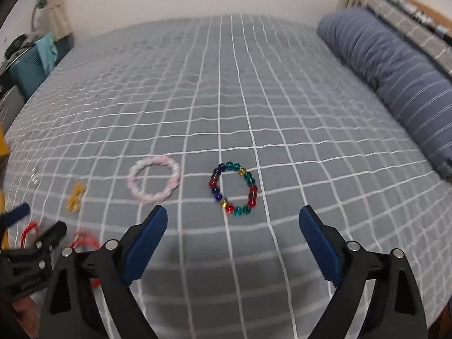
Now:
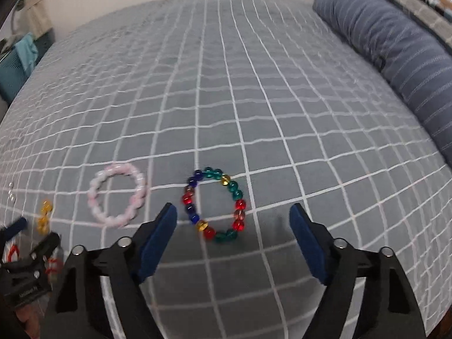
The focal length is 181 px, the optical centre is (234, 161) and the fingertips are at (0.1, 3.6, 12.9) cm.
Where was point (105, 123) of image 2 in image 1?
[140, 125]
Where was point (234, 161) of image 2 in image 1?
[249, 158]
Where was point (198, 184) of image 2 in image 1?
[221, 174]
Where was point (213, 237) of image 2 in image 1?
[232, 211]
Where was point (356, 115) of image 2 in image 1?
[347, 129]
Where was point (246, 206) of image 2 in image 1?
[258, 190]
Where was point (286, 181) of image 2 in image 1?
[287, 174]
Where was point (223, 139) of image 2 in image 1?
[240, 143]
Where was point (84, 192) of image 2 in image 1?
[122, 177]
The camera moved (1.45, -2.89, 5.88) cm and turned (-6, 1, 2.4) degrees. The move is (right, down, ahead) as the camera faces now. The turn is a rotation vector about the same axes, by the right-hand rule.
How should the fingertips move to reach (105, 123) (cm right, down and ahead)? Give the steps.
Same point in image 1: (140, 125)
Lens distortion: too large to triangulate
Depth ≈ 20.8 cm
Right of the camera ≈ -18.6 cm
Down from the camera ≈ -5.5 cm
Offset = (right, down, depth) − fingertips = (-18.6, -5.5, 20.8) − (0.1, 3.6, 12.9) = (-18.7, -9.1, 7.9) cm
Would the fingertips close on that exact spot? no
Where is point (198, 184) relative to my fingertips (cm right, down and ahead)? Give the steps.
Same point in image 1: (221, 174)
Lens distortion: small
Corrected for the turn = (221, 174) rotated by (6, -1, -2.4) degrees = (218, 156)
Shift in y = 156 − 184 = -28 px
Pixels from centre = 156 − 161 = -5 px
Depth = (focal length × move down − pixels from centre × move ahead) / shift = (181 × (-2.89) − (-5) × 5.88) / (-28) = (-523.09 − (-29.4)) / (-28) = -493.69 / (-28) = 17.6 cm
Right of the camera = (x − centre x) × depth / focal length = (198 − 234) × 17.6 / 181 = -3.5 cm
Down from the camera = (y − centre y) × depth / focal length = (184 − 161) × 17.6 / 181 = 2.2 cm
Offset = (right, down, depth) − fingertips = (-3.5, 2.2, 17.6) − (0.1, 3.6, 12.9) = (-3.6, -1.4, 4.7) cm
Would the fingertips close on that exact spot? no
